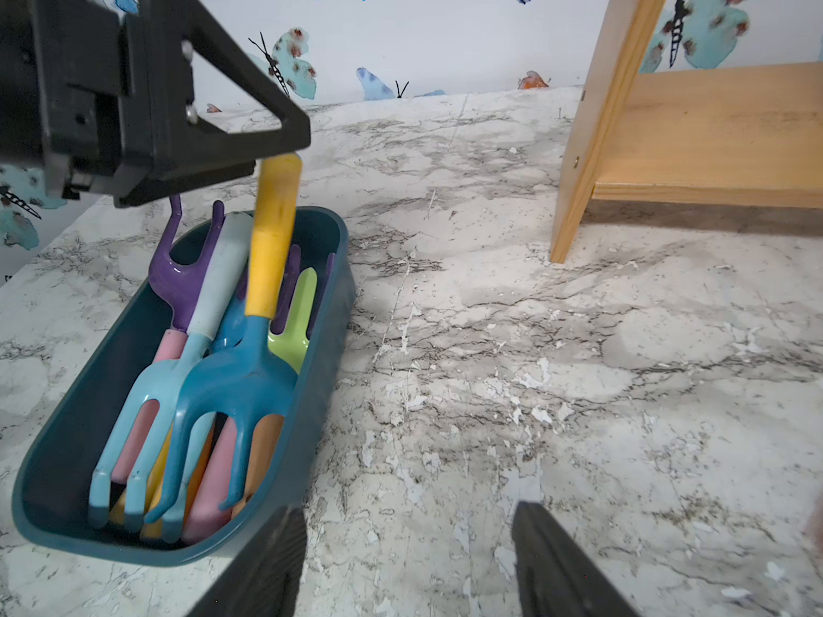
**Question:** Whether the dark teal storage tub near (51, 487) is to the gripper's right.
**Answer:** No

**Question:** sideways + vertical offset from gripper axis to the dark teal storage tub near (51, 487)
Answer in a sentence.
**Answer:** In the gripper's frame, pointing the fingers straight at the dark teal storage tub near (51, 487) calls for a shift of 213 millimeters left and 95 millimeters down.

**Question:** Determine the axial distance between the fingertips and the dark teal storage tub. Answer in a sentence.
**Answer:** Depth-wise, along the approach, the dark teal storage tub lies in front of the fingers by 91 millimeters.

